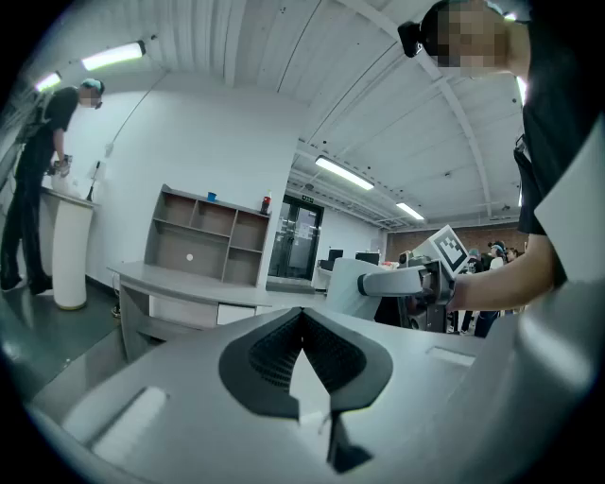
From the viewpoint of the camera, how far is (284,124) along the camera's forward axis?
1313 millimetres

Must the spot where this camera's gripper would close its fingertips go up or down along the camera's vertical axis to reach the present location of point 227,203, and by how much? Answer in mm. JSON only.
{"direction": "up", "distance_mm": 328}

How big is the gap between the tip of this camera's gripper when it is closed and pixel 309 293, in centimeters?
388.8

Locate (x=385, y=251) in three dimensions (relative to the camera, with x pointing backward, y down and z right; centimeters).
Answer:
(-525.9, 47.8, 329.0)

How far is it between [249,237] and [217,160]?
0.757 metres

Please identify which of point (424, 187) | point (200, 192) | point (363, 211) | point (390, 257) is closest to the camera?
point (200, 192)

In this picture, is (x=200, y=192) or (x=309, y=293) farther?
(x=309, y=293)

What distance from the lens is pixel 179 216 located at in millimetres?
925

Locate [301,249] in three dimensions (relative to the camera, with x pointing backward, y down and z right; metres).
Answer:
(-4.220, 0.270, -0.062)

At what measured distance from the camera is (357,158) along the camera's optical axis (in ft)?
7.751

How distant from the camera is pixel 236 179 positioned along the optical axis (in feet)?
3.680

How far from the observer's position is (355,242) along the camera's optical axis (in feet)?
16.003

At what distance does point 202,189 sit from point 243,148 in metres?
0.531

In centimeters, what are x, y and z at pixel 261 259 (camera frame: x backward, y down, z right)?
(-106.1, 14.9, -31.9)

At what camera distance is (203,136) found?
99.7 cm

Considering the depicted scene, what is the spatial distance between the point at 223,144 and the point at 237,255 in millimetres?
1037

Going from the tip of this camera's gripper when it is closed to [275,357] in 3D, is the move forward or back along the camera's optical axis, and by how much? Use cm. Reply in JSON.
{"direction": "back", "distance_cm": 3.8}

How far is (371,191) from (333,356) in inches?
153.77

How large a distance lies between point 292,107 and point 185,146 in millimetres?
1280

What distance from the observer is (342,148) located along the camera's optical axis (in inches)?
87.52

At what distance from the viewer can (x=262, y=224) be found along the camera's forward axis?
1195 millimetres

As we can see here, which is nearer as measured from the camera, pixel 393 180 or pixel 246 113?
pixel 246 113

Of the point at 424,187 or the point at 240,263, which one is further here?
the point at 424,187

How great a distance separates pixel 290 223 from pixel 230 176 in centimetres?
302.9

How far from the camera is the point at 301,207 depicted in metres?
4.263

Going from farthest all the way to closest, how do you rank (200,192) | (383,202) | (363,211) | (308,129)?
(363,211), (383,202), (308,129), (200,192)

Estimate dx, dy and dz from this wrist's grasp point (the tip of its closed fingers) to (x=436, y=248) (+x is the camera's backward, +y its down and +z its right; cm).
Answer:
(-4.9, -4.2, 18.0)
